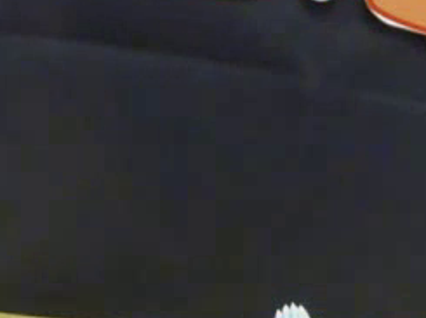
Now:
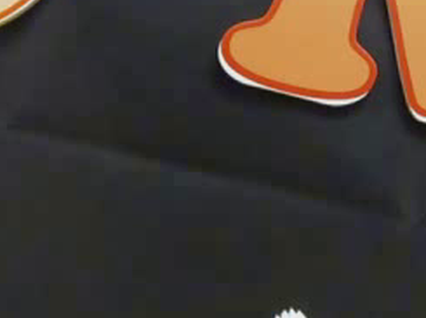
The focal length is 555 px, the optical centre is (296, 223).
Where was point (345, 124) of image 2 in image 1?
[253, 6]
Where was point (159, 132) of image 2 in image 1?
[102, 26]
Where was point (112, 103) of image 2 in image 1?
[63, 6]
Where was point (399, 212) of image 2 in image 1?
[303, 77]
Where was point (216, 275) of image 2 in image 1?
[159, 139]
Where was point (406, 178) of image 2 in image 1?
[307, 47]
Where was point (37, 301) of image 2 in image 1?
[12, 173]
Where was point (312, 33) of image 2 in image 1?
out of view
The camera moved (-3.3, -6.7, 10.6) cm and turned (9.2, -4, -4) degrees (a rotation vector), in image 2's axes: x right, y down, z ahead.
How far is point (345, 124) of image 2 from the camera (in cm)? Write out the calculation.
Match in image 1: (253, 6)
Lens distortion: too large to triangulate
Depth by eye ≈ 44.9 cm
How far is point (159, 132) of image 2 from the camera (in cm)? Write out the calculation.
Match in image 1: (102, 26)
Lens distortion: too large to triangulate
Depth by eye ≈ 42.6 cm
